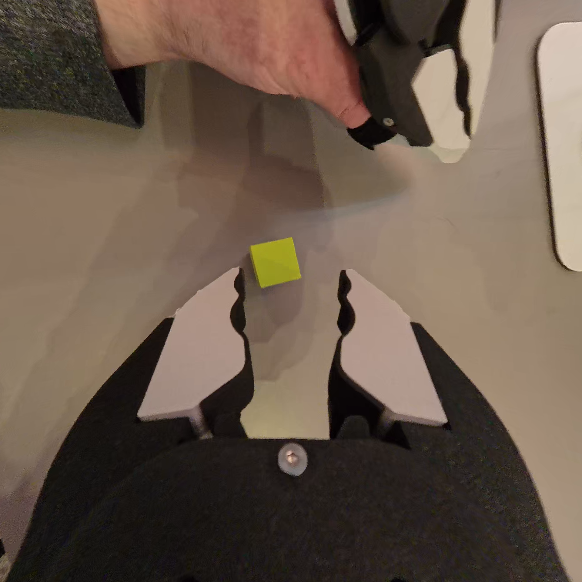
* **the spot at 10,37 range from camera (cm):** 11.5
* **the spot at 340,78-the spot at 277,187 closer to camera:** spot at 340,78
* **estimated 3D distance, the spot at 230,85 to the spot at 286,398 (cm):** 24.5
